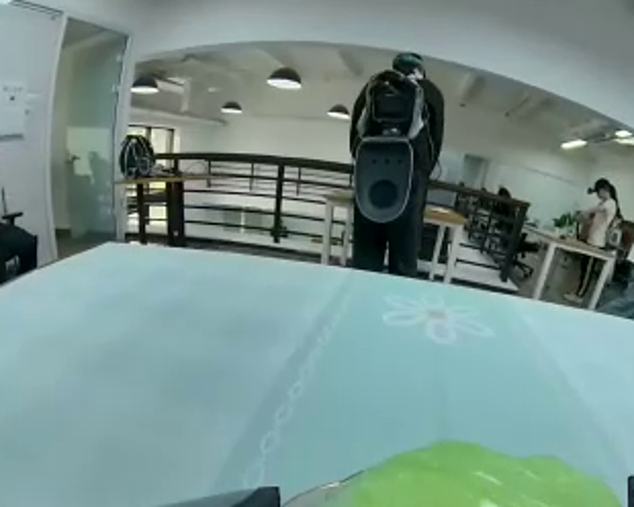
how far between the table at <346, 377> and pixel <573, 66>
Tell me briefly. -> 3.368 m or so.
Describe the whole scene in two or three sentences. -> A pale blue surface with a white flower design fills the foreground, with a bright green object at the bottom edge. Beyond it, a person in dark clothes with bulky gear on their back stands near a dark railing and a light-legged table. Another person in a light top stands by a table at the right, and dome-shaped lamps hang from the ceiling.
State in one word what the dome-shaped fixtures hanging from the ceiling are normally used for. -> Lighting
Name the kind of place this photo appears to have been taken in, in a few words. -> An indoor office or workspace
